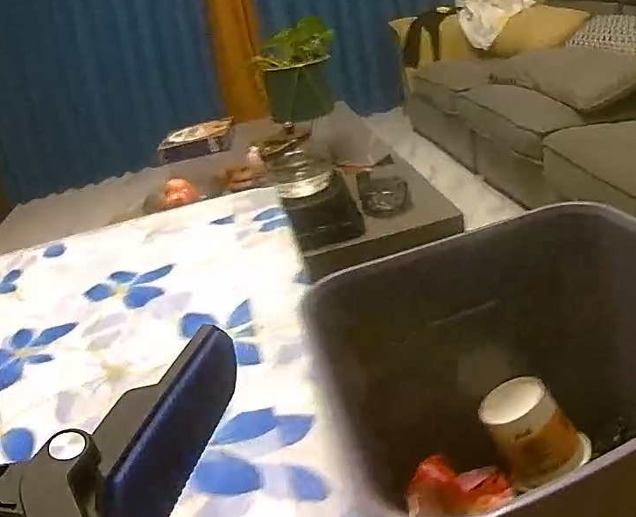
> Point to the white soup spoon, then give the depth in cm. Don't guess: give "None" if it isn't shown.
None
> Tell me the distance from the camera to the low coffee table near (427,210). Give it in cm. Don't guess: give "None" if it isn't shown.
110
